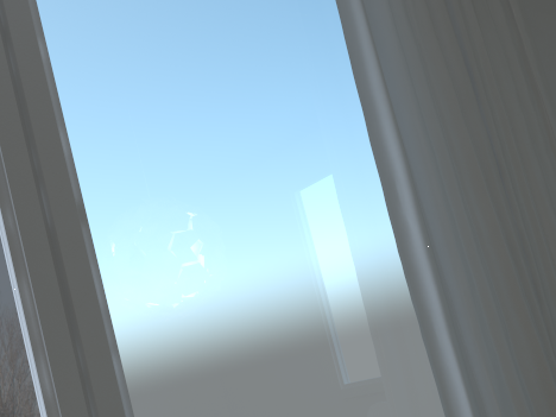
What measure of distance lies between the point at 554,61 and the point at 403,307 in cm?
104

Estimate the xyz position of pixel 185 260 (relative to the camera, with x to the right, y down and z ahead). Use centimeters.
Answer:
(-24, 14, 278)

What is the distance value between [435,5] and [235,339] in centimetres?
120

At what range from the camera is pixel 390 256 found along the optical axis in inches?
122

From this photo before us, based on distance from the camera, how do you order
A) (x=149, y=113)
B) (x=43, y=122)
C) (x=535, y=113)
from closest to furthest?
(x=43, y=122)
(x=149, y=113)
(x=535, y=113)

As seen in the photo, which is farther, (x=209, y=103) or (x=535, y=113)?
(x=535, y=113)

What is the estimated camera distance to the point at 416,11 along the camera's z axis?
3.15 metres

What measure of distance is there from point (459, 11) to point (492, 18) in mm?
153

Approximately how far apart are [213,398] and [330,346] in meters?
0.39

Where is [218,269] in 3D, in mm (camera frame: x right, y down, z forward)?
(-160, 162, 2821)

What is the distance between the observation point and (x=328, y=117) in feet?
10.2

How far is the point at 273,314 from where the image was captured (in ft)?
9.40

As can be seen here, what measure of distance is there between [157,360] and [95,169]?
0.52 metres

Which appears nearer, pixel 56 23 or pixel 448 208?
pixel 56 23

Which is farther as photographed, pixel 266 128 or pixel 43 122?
pixel 266 128

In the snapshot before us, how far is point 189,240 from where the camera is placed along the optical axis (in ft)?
9.19

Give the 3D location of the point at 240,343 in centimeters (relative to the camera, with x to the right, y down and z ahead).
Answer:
(-10, 36, 280)

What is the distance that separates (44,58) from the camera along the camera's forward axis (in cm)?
272

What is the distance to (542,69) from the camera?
3354mm

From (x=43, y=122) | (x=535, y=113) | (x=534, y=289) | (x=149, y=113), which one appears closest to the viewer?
(x=43, y=122)

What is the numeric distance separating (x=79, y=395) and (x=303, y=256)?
0.76 m

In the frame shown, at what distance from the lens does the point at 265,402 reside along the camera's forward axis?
279 cm

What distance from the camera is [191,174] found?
2.85m
